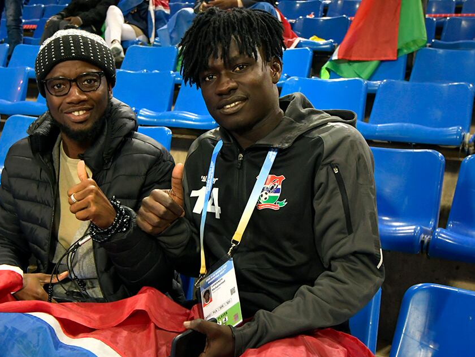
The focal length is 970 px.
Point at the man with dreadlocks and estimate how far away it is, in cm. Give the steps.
Pixel: (280, 189)
Edges: (234, 11), (289, 335)
Size in pixels = √((289 - 234)² + (335 - 11)²) = 329 px
Actual size ≈ 73.2 cm
Distance from the camera = focal length × actual size / size in pixels = 970 × 73.2 / 329 = 215.8 cm
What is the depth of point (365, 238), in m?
2.041
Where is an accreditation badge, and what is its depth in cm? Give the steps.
Pixel: (221, 294)
Edges: (219, 262), (224, 324)
Size in pixels = √((224 - 219)² + (324 - 262)²) = 62 px
Actual size ≈ 13.9 cm
Distance from the camera = focal length × actual size / size in pixels = 970 × 13.9 / 62 = 217.5 cm
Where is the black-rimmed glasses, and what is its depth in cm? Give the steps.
Pixel: (80, 81)
Edges: (46, 88), (101, 79)
Size in pixels = √((101 - 46)² + (88 - 79)²) = 56 px
Actual size ≈ 14.4 cm
Distance from the camera = focal length × actual size / size in pixels = 970 × 14.4 / 56 = 249.4 cm
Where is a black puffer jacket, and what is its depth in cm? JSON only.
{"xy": [40, 196], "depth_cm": 258.9}
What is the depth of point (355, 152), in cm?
210.5
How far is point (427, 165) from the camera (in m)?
2.992
